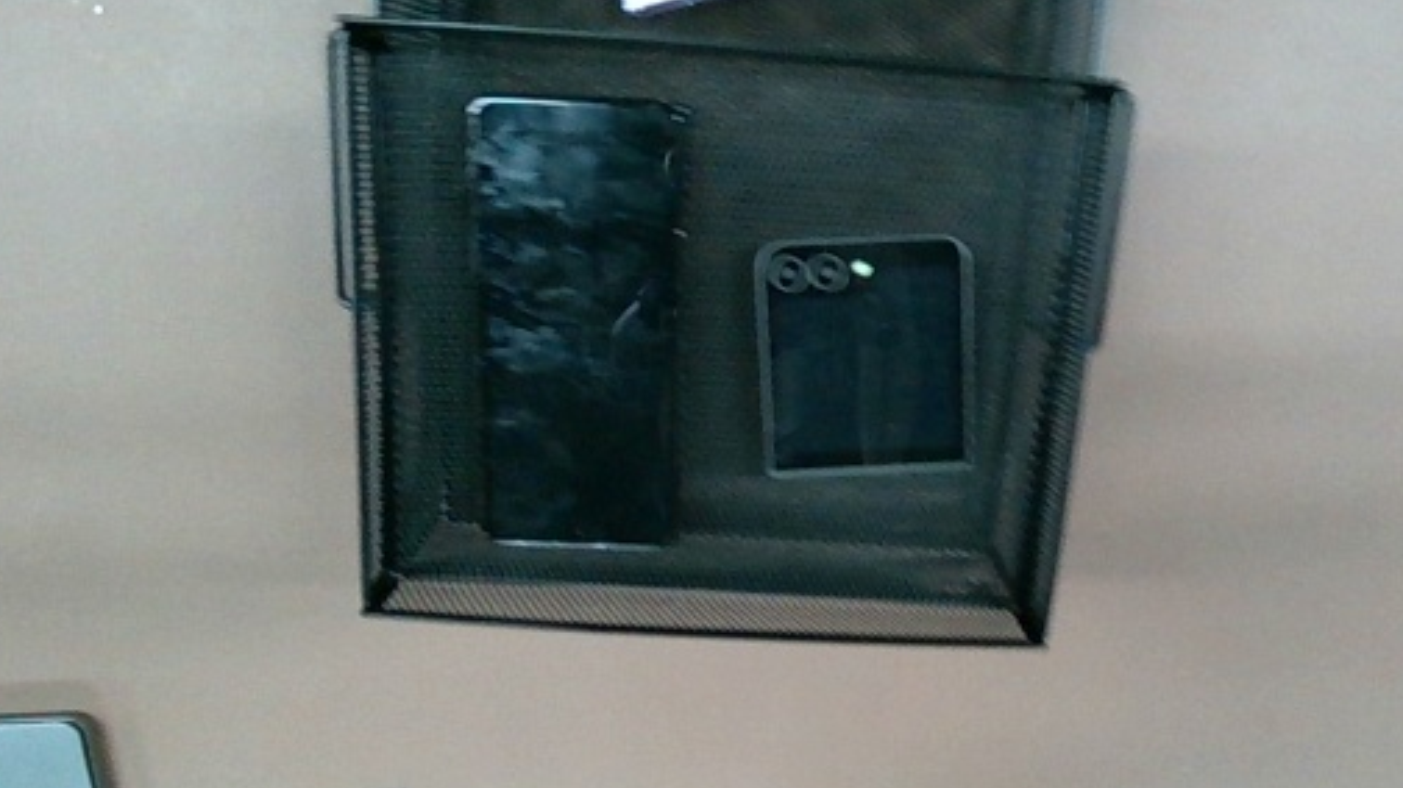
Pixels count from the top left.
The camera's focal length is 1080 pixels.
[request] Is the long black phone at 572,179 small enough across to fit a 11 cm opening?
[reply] Yes.
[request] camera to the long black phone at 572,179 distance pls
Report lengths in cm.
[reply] 35.8
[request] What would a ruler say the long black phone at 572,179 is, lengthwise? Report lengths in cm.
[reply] 15.3
